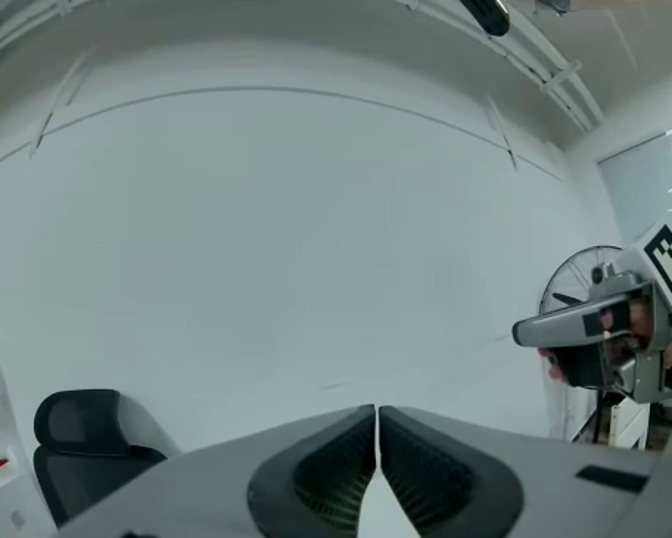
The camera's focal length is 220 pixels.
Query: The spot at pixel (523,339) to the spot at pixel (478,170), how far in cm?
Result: Around 115.1cm.
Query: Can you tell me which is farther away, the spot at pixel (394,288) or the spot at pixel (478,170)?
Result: The spot at pixel (478,170).
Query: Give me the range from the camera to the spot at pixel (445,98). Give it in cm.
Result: Around 107.2cm.
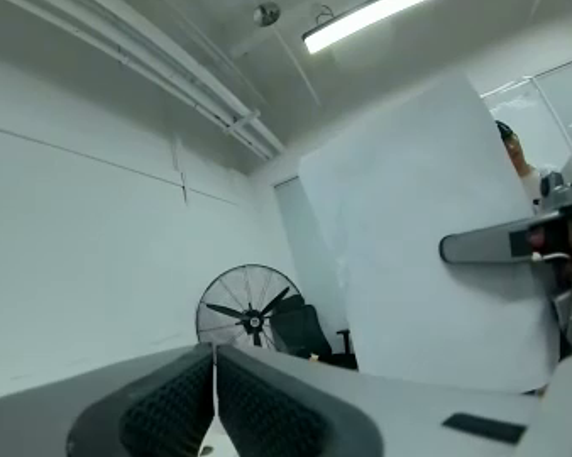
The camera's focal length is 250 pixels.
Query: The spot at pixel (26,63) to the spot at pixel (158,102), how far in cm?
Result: Around 120.2cm.
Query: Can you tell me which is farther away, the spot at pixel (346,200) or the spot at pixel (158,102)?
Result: The spot at pixel (158,102).
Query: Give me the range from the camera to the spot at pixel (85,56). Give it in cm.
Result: Around 124.4cm.
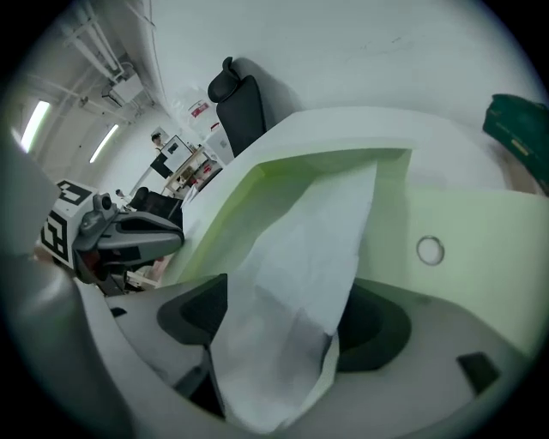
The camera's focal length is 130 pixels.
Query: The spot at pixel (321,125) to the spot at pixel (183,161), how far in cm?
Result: Around 261.6cm.
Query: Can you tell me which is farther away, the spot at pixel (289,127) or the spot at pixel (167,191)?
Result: The spot at pixel (167,191).
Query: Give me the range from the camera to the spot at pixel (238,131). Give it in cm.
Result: Around 73.0cm.
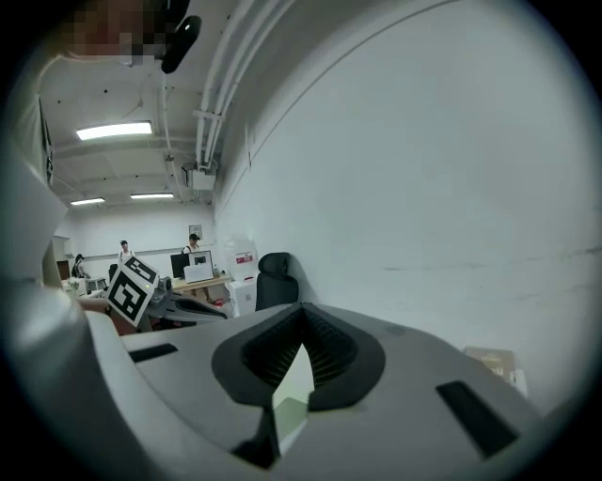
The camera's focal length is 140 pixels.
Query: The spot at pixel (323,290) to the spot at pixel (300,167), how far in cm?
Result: Around 73.9cm.
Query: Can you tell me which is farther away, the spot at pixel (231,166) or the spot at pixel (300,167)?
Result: The spot at pixel (231,166).
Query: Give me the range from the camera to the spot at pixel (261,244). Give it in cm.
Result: Around 136.9cm.
